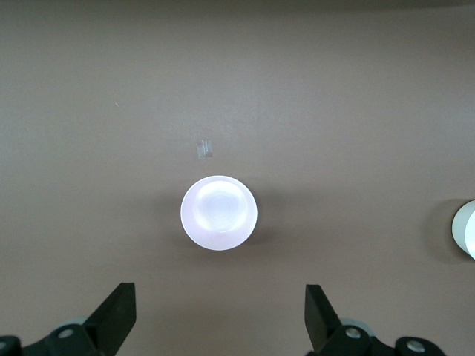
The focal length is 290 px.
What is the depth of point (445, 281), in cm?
51.5
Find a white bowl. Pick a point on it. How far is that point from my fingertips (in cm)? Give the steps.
Where the fingertips would meet: pixel (221, 289), depth ≈ 16.4 cm
White bowl: pixel (218, 213), depth ≈ 49.4 cm
Forward = object depth − fingertip depth = 49.4 − 16.4 = 33.0 cm
Right of the fingertips ≈ -2.6 cm
Down from the fingertips ≈ -0.7 cm
Distance = √(forward² + right² + down²) = √(33.0² + (-2.6)² + (-0.7)²) = 33.1 cm
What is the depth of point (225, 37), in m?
0.466
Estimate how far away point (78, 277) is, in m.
0.499
